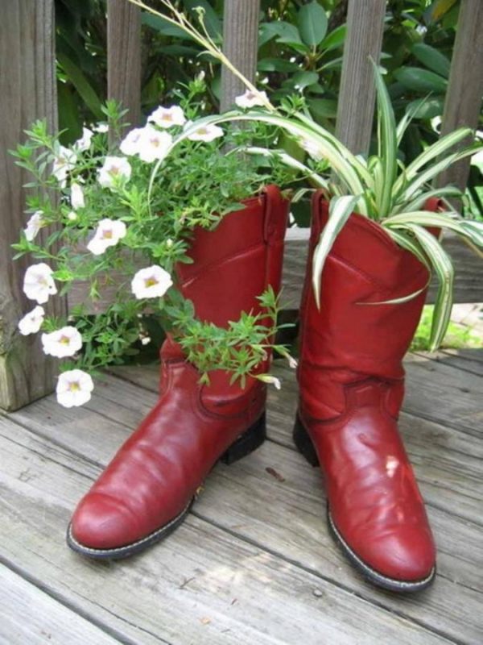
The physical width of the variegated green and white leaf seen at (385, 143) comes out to 0.015 m.
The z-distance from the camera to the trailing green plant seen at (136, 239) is 0.877 m.
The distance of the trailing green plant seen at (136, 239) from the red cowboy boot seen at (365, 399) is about 0.247 m.
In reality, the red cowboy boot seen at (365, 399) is 0.084 m wide.
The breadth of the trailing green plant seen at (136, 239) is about 0.244 m.
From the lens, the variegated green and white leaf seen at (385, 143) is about 0.945 m away.
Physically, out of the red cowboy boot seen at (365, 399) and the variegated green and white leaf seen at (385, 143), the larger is the red cowboy boot.
